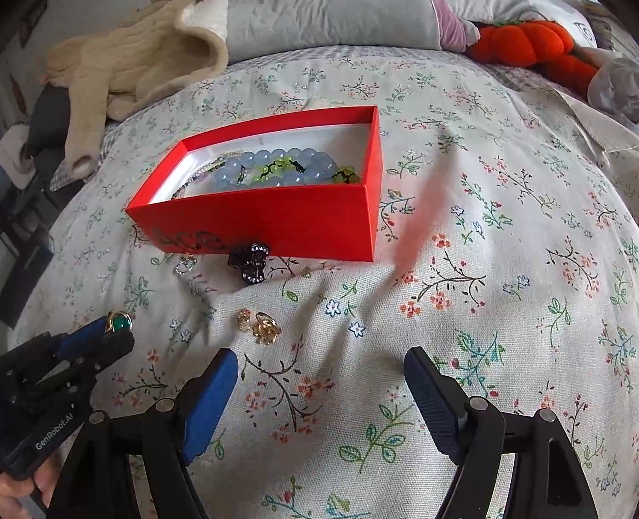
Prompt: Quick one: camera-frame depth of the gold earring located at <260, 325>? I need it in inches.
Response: 5.5 in

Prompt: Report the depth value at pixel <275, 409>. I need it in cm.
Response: 11.1 cm

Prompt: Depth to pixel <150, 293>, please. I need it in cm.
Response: 17.8 cm

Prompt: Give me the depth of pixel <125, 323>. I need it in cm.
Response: 15.6 cm

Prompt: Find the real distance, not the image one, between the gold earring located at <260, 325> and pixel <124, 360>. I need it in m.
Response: 0.118 m

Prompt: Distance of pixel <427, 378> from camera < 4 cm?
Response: no

